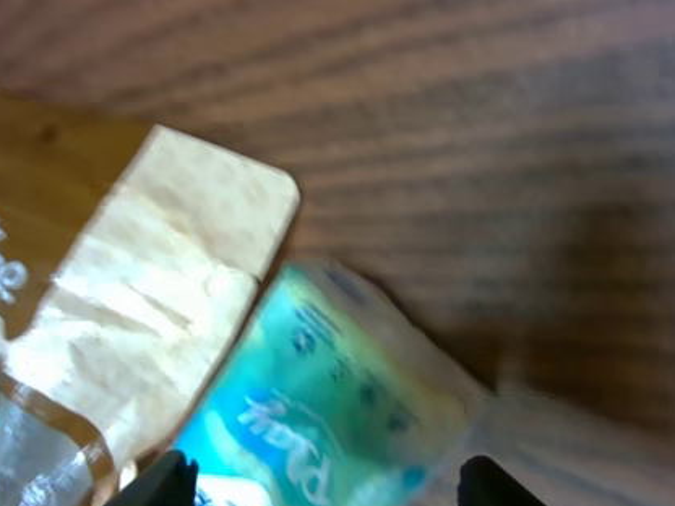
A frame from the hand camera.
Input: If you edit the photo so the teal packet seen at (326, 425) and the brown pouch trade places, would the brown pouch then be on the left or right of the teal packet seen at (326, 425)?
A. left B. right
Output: B
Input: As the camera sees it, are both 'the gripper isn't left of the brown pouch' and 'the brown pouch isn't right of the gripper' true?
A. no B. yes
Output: B
